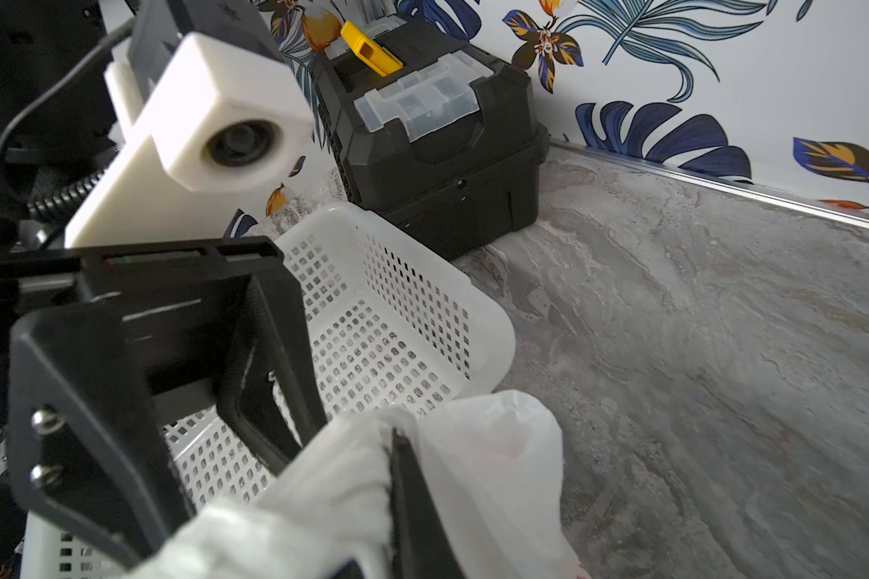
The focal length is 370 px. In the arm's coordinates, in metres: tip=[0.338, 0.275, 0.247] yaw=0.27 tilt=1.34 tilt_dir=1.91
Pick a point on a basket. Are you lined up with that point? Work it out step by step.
Basket: pixel (413, 340)
Going straight down, the gripper lands at: (386, 459)
Offset right in the image ~ -0.038 m, ignoring height (the point only appears right of the landing spot because of the viewpoint)
Offset up in the image ~ 0.197 m
Image right, in the arm's axes = (cos(yaw), sin(yaw)) = (cos(0.27), sin(0.27)) = (0.964, 0.267)
Image up, in the arm's axes = (-sin(yaw), cos(yaw)) = (-0.267, 0.964)
Move = offset right * image right + offset up * image up = -0.038 * (0.964, 0.267) + 0.197 * (-0.267, 0.964) = (-0.089, 0.180) m
Target = tip + move = (0.338, 0.275) + (-0.089, 0.180) = (0.249, 0.455) m
Length of the move = sqrt((-0.089)**2 + 0.180**2) = 0.201 m
Lined up (within 0.02 m)? 0.201 >= 0.02, so no
